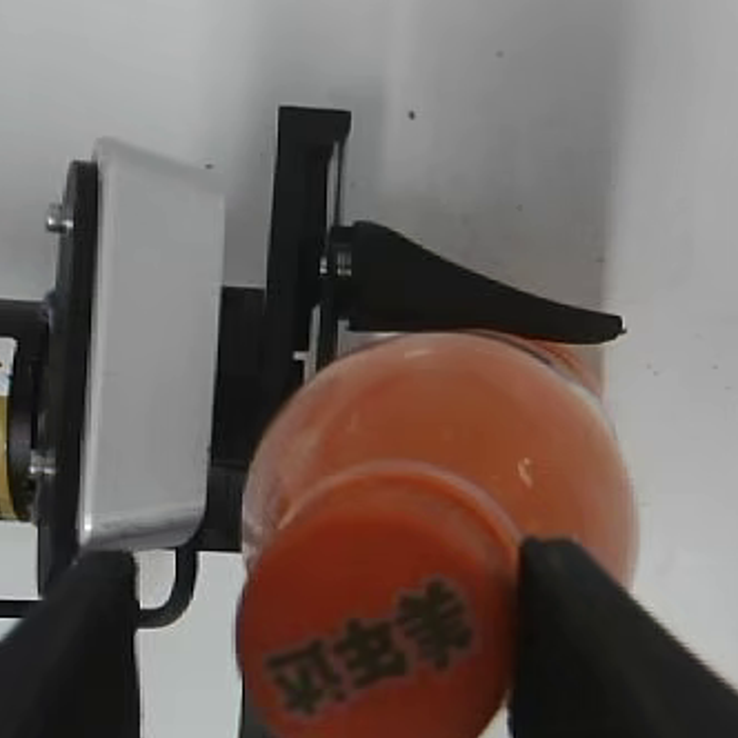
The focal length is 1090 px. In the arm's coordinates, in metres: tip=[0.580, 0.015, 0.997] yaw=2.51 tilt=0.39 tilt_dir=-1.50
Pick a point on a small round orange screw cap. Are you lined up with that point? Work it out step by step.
Small round orange screw cap: pixel (376, 652)
Going straight down, the gripper lands at: (330, 634)
Gap right in the image ~ 0.007 m
Gap up in the image ~ 0.003 m
Image right, in the arm's axes = (cos(yaw), sin(yaw)) = (cos(2.51), sin(2.51)) = (-0.807, 0.590)
Image up, in the arm's axes = (-sin(yaw), cos(yaw)) = (-0.590, -0.807)
Move = gap right * image right + gap up * image up = 0.007 * (-0.807, 0.590) + 0.003 * (-0.590, -0.807) = (-0.007, 0.002) m
New position = tip + move = (0.580, 0.015) + (-0.007, 0.002) = (0.573, 0.017) m
Length of the move = sqrt((-0.007)**2 + 0.002**2) = 0.007 m
Lined up (within 0.02 m)? 0.007 < 0.02, so yes
